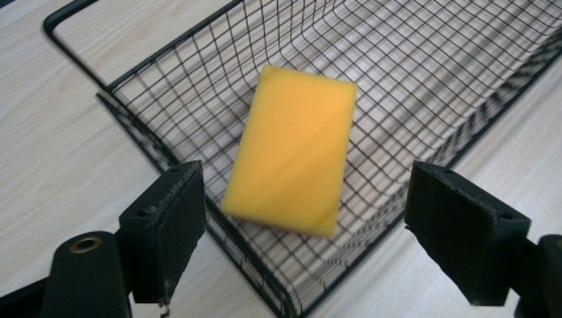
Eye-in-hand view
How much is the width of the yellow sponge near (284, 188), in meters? 0.065 meters
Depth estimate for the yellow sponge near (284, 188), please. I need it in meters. 0.172 meters
